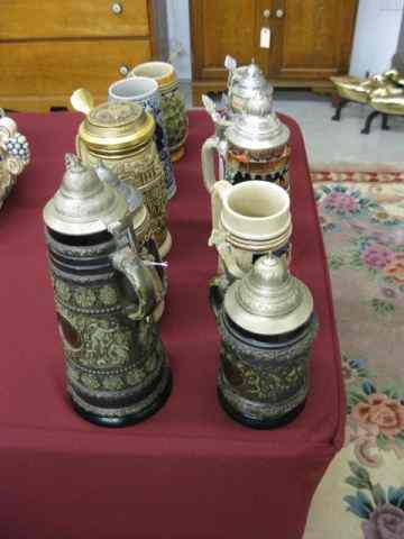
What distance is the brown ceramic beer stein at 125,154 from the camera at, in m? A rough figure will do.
The distance between the camera and the brown ceramic beer stein at 125,154 comes out to 0.93 m.
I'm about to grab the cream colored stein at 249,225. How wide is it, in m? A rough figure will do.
To fit around the cream colored stein at 249,225, the fingers should spread 0.11 m.
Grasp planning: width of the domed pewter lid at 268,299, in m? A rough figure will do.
Width-wise, the domed pewter lid at 268,299 comes in at 0.08 m.
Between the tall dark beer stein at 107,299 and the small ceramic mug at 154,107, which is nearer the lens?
For the small ceramic mug at 154,107 versus the tall dark beer stein at 107,299, closer to the camera is the tall dark beer stein.
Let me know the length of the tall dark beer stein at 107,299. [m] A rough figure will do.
Physically, the tall dark beer stein at 107,299 is about 0.25 m in length.
